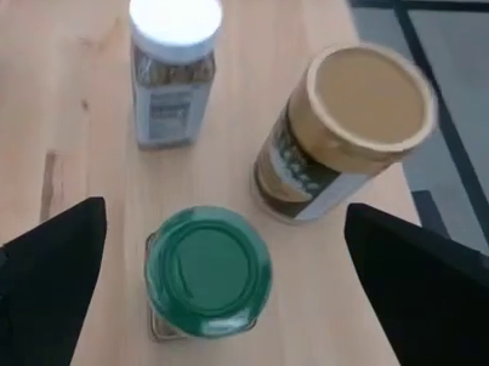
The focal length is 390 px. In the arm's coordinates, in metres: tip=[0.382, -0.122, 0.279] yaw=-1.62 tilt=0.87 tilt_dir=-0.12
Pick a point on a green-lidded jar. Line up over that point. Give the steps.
Green-lidded jar: pixel (206, 269)
Spot straight below the gripper: (211, 248)
Error right in the picture: about -0.002 m
Error up in the picture: about -0.007 m
Picture right, in the arm's axes = (cos(yaw), sin(yaw)) = (cos(-1.62), sin(-1.62)) = (-0.049, -0.999)
Picture up, in the arm's axes = (-sin(yaw), cos(yaw)) = (0.999, -0.049)
Move = error right * picture right + error up * picture up = -0.002 * (-0.049, -0.999) + (-0.007) * (0.999, -0.049) = (-0.007, 0.002) m
Goal = tip + move = (0.382, -0.122) + (-0.007, 0.002) = (0.375, -0.120) m
Length of the move = sqrt((-0.007)^2 + 0.002^2) = 0.007 m
Already lined up (within 0.02 m)? 0.007 < 0.02, so yes
